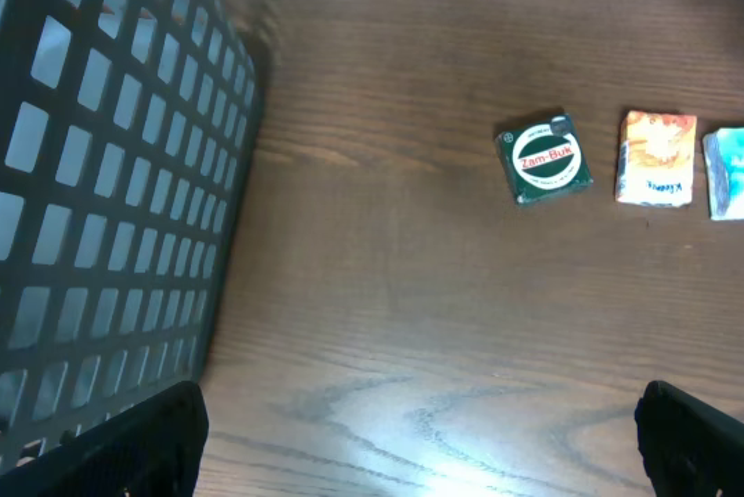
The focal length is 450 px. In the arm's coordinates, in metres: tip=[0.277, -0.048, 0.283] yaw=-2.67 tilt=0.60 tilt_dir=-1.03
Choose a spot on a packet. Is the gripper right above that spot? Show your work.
Packet: at (654, 179)
Going straight down, the gripper lands at: (430, 339)
Gap right in the image ≈ 0.181 m
Gap up in the image ≈ 0.130 m
Image right, in the arm's axes = (cos(yaw), sin(yaw)) = (cos(-2.67), sin(-2.67)) = (-0.891, -0.454)
Image up, in the arm's axes = (-sin(yaw), cos(yaw)) = (0.454, -0.891)
Move = gap right · image right + gap up · image up = 0.181 · (-0.891, -0.454) + 0.130 · (0.454, -0.891) = (-0.102, -0.198) m
Goal = tip + move = (0.277, -0.048) + (-0.102, -0.198) = (0.175, -0.246) m
Length of the move = √((-0.102)² + (-0.198)²) = 0.223 m
Lined up (within 0.02 m)? 0.223 ≥ 0.02, so no
